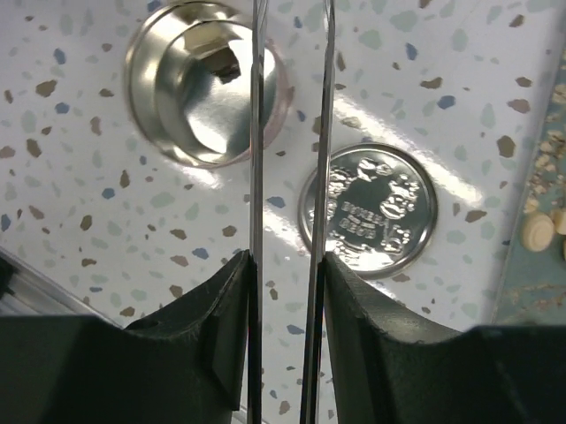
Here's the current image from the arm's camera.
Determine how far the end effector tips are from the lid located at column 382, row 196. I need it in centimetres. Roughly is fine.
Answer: Something like 22 cm.
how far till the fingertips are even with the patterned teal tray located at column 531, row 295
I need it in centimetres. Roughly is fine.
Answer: 8 cm more.
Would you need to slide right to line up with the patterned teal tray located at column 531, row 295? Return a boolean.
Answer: true
